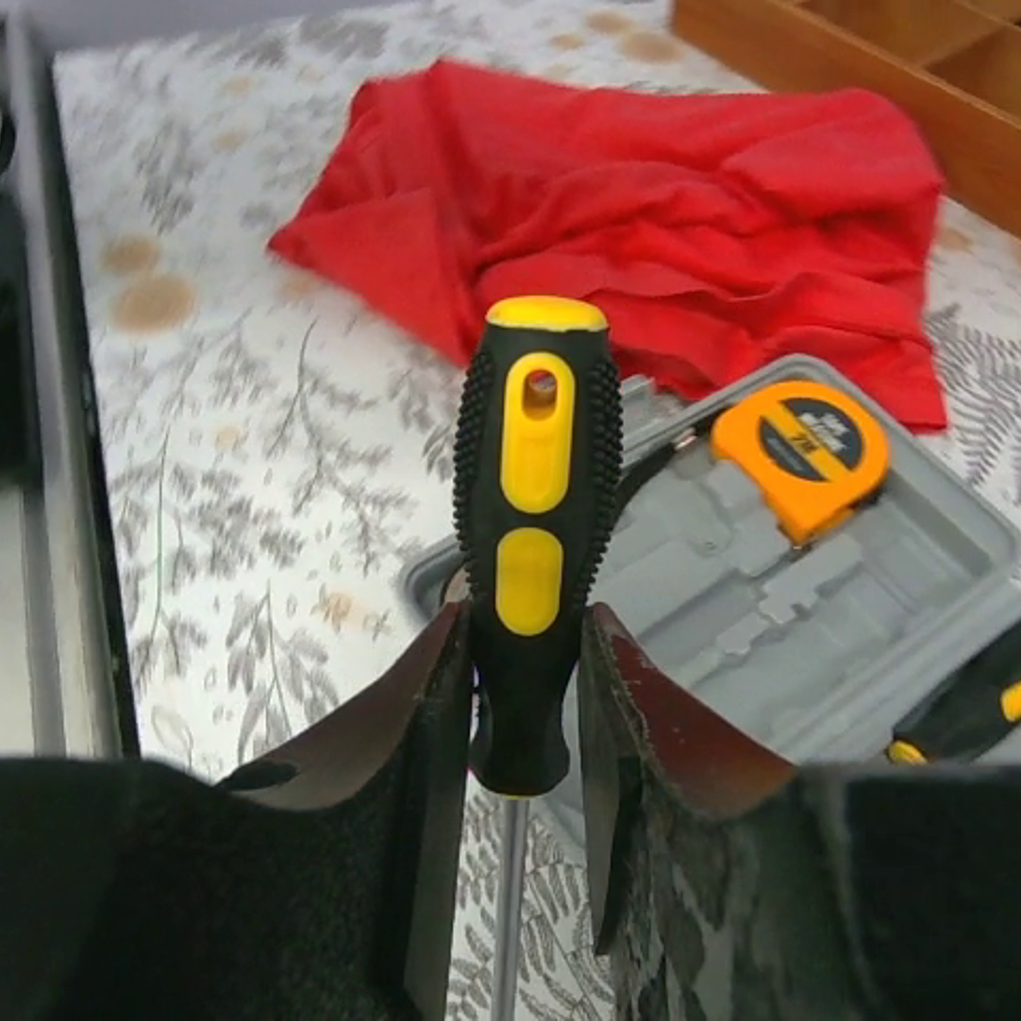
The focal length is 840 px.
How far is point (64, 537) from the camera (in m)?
0.317
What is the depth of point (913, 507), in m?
0.315
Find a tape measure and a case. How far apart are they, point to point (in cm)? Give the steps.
Tape measure: at (811, 447), depth ≈ 31.4 cm
Case: at (815, 643), depth ≈ 28.6 cm
Offset in the image plane ≈ 7.0 cm
Depth offset = 31.4 - 28.6 = 2.8 cm
Total distance = sqrt(offset in the image plane^2 + depth offset^2) = sqrt(7.0^2 + 2.8^2) = 7.5 cm
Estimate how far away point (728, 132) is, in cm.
42.3
